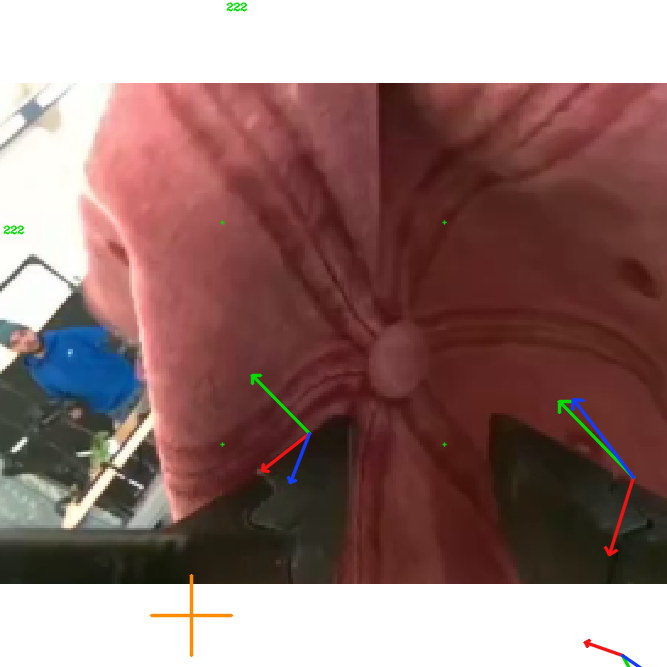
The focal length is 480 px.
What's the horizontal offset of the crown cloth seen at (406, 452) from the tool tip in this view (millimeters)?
4 left

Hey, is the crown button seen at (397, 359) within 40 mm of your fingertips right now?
yes

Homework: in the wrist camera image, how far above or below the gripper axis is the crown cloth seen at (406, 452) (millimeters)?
2 down

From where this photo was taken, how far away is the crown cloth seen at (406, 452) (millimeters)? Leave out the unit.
107

